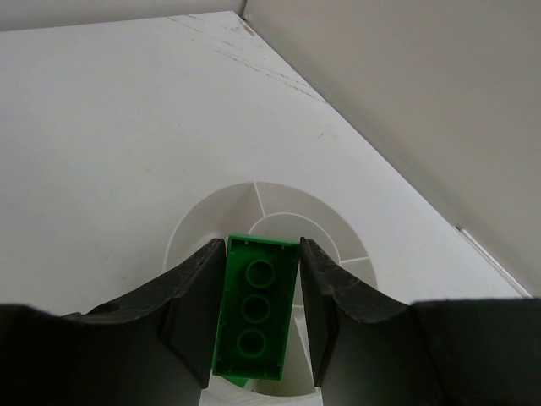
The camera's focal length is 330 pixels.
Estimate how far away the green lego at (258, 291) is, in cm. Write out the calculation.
Physical span ~ 5.6 cm
Edges: (247, 377), (265, 240)
Span in pixels = sqrt((265 - 247)**2 + (377 - 240)**2) = 138 px
Distance = focal length * physical span / span in pixels = 330 * 5.6 / 138 = 13.4 cm
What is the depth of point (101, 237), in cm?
28.8
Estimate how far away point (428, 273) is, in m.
0.38
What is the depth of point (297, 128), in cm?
44.8
